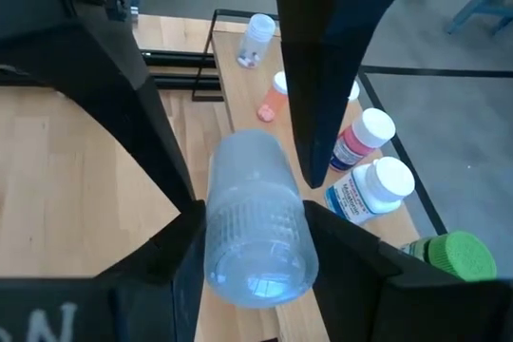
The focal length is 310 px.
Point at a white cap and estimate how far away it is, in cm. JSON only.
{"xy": [374, 128], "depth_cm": 30.3}
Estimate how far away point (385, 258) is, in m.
0.066
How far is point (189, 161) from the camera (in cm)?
49.0
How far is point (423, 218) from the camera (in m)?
1.510
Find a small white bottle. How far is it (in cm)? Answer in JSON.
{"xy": [262, 25], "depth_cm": 37.2}
